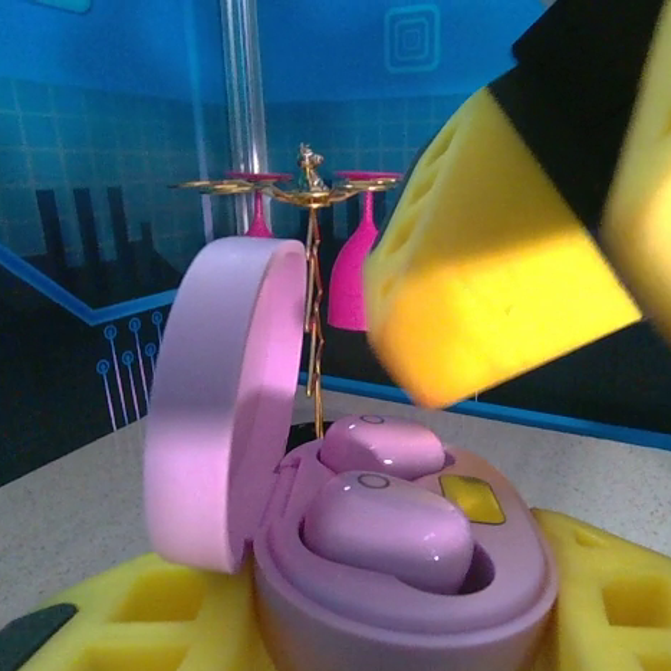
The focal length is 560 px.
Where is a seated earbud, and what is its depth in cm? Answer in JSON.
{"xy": [371, 520], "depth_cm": 6.4}
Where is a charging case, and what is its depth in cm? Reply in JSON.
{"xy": [227, 499], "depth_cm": 5.5}
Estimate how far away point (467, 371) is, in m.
0.088
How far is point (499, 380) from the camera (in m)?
0.092
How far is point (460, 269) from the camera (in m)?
0.092
